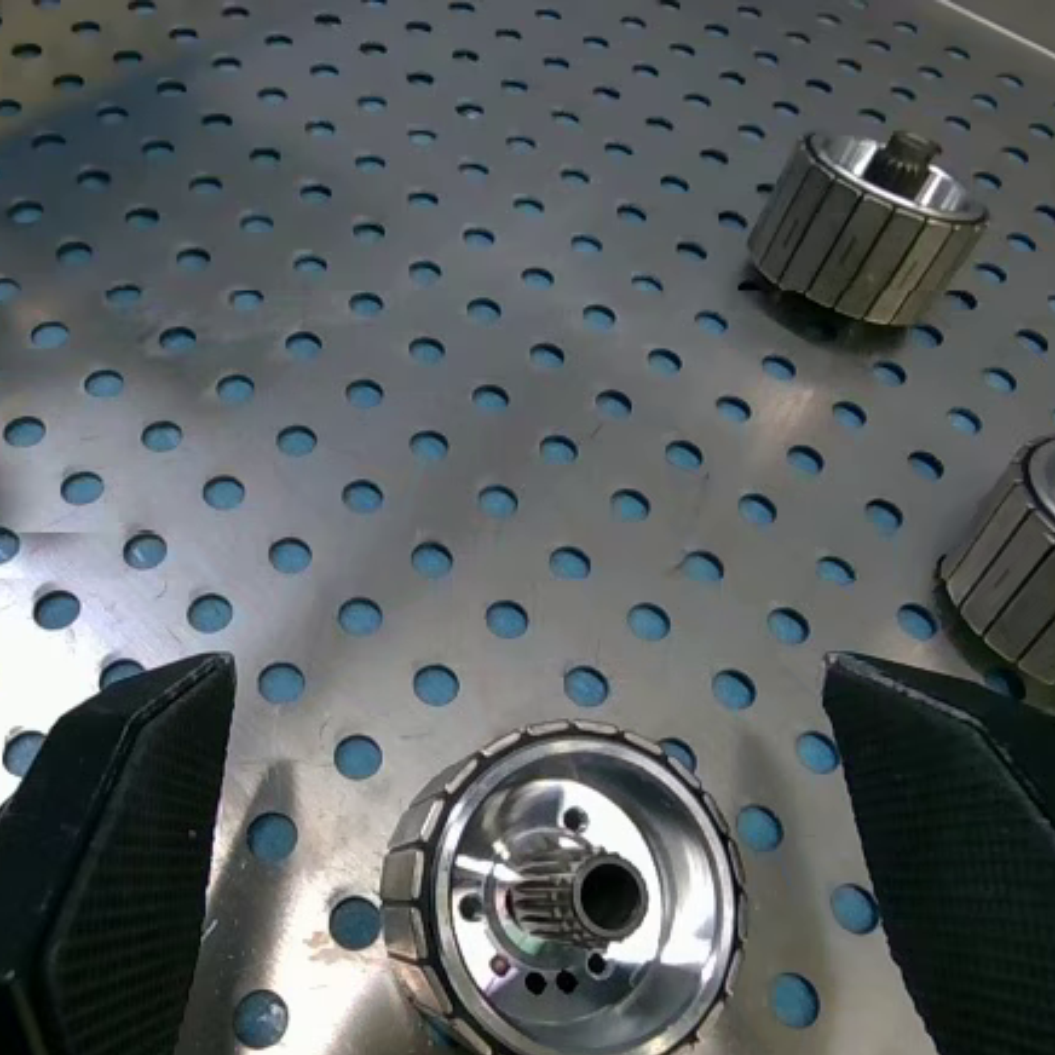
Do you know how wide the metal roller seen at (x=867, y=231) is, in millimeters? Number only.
35
